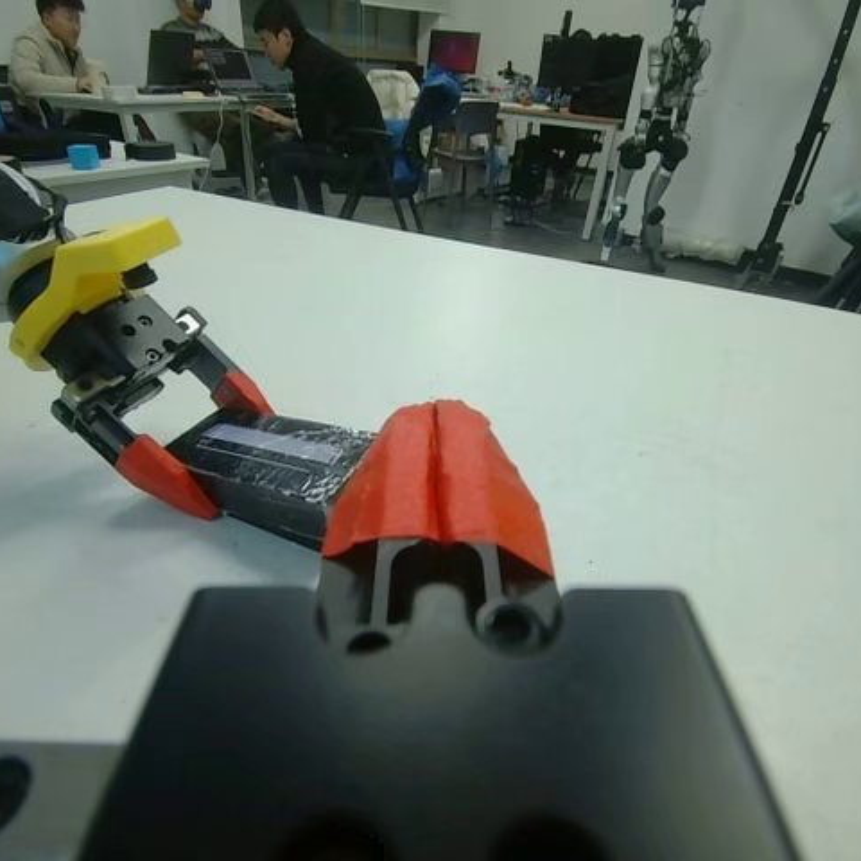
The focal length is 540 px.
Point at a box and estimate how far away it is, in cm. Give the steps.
Location: (275, 470)
Opposite edges: (240, 519), (282, 416)
Apparent size = √((282 − 240)² + (519 − 416)²) = 111 px
Real size ≈ 5.6 cm
Distance = focal length × real size / apparent size = 540 × 5.6 / 111 = 27.2 cm
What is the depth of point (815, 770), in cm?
18.6
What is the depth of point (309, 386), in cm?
37.8
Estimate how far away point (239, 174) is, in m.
3.145
